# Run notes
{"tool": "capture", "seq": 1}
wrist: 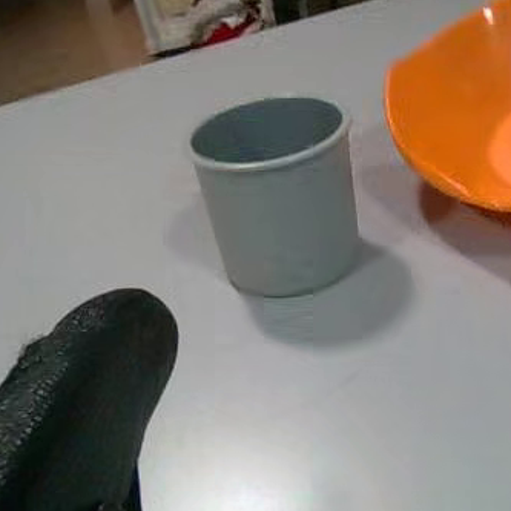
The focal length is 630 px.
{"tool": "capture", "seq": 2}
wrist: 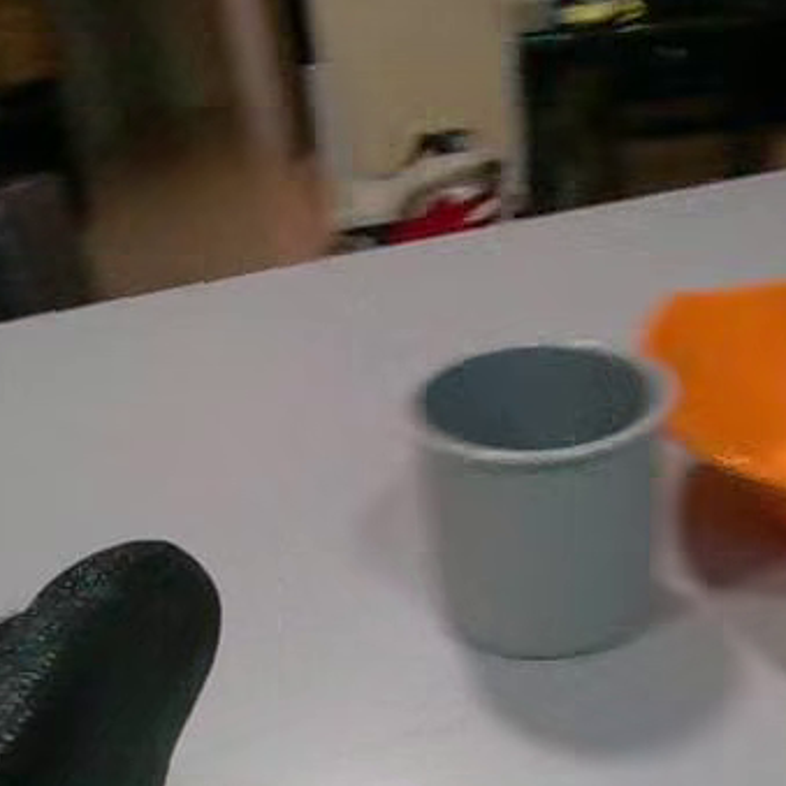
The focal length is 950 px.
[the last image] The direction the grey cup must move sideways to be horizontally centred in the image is left.
